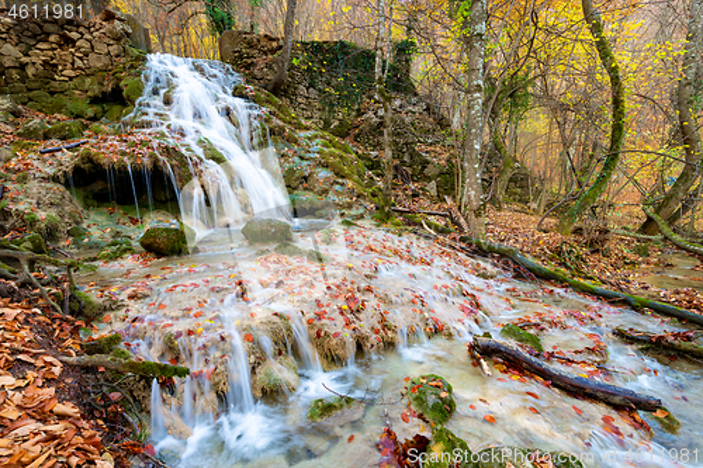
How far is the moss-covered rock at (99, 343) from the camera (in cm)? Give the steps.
Endpoints: (83, 349), (121, 339)
True span: about 39.3 cm
Span in the image = sqrt((121 - 83)^2 + (349 - 339)^2) = 39 px
Focal length: about 300 px
Depth = focal length * true span / span in the image = 300 * 39.3 / 39 = 302.3 cm
